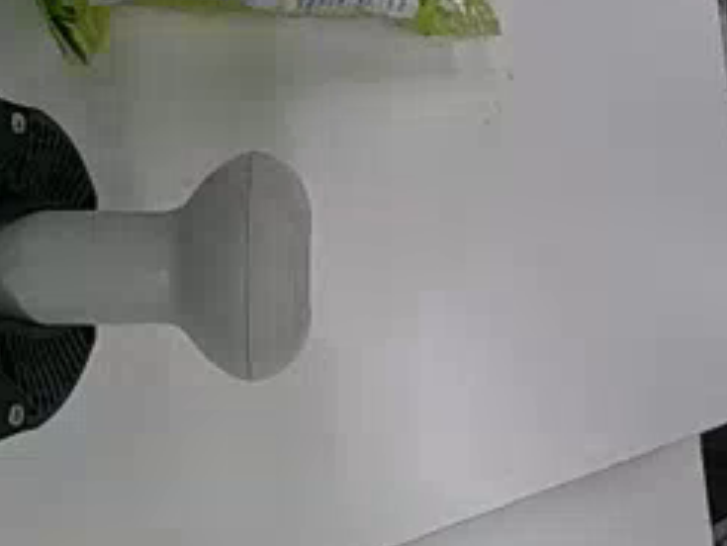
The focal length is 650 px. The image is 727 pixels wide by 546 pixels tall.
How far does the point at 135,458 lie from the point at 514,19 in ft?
1.023

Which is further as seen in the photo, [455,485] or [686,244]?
[686,244]

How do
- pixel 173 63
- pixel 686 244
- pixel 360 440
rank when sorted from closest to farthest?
pixel 173 63 → pixel 360 440 → pixel 686 244

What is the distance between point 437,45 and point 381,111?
54 mm

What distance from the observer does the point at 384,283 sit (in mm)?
329

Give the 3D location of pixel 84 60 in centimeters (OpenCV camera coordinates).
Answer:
(-10.4, -8.0, 23.0)

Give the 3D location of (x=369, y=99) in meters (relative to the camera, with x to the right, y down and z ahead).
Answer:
(0.002, -0.088, 0.328)

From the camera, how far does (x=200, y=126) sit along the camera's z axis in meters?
0.283

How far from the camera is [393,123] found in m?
0.335

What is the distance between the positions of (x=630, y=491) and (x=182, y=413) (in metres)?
0.348

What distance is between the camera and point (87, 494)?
0.256 meters

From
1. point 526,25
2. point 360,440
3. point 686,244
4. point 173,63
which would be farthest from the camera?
point 686,244

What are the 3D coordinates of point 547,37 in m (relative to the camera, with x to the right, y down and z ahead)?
(0.108, -0.140, 0.392)

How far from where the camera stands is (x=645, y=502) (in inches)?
19.15

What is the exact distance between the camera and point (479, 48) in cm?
36.5

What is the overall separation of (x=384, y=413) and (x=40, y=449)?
0.527ft

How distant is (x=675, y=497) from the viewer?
1.655ft

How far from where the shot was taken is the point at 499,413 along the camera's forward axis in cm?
36.5

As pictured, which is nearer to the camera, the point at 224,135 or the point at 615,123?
the point at 224,135

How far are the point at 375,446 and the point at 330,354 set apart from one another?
2.07 inches

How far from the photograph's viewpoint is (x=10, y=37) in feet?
0.799

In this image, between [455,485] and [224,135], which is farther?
[455,485]

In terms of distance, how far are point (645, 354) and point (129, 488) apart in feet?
1.055
